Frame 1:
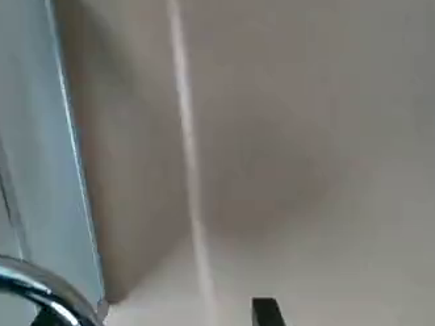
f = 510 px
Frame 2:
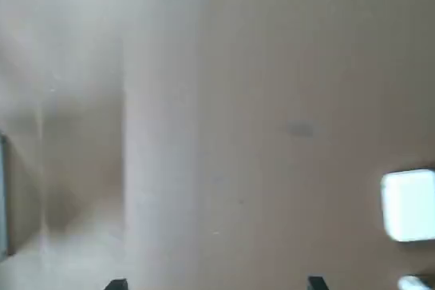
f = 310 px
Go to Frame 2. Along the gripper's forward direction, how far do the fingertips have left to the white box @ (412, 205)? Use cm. 31 centimetres
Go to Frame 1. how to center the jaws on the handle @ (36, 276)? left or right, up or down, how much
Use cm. Left 3 centimetres, up 2 centimetres
